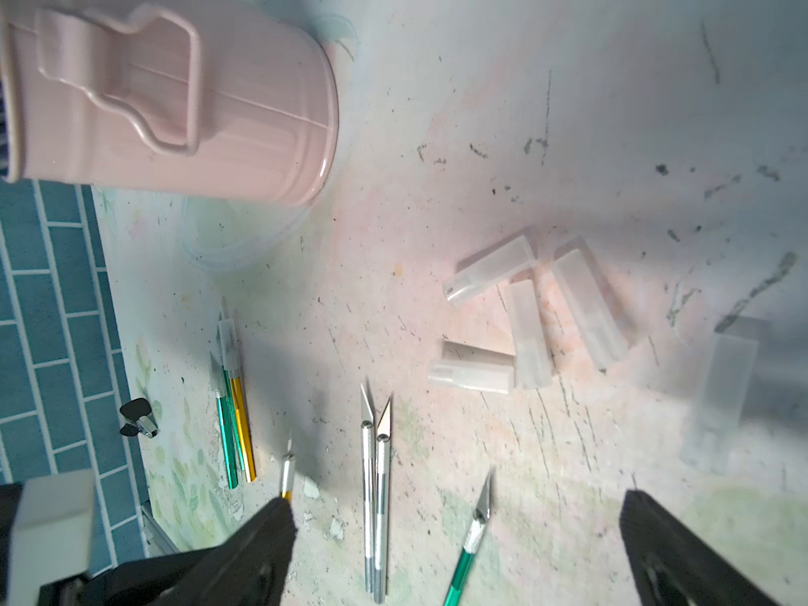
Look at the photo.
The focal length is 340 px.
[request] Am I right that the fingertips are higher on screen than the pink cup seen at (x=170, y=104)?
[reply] no
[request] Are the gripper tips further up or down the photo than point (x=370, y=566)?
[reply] up
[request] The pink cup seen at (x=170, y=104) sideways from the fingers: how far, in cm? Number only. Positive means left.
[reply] 10.6
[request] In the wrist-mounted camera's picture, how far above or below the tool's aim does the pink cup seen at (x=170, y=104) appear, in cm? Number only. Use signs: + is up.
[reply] 9.6
